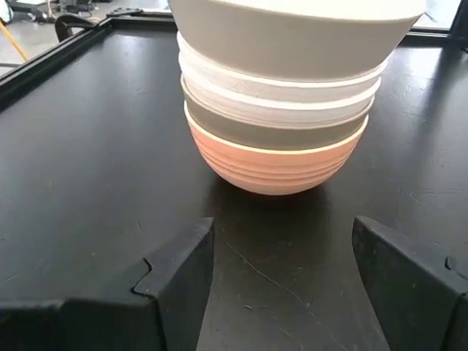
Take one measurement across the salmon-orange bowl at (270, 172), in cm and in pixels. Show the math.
Real span ≈ 11.3 cm
Opposite edges: (199, 150), (348, 157)
Span in the image = √((348 - 199)² + (157 - 150)²) = 149 px
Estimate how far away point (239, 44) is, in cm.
16.0
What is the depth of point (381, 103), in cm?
44.2
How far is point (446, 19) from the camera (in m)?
0.74
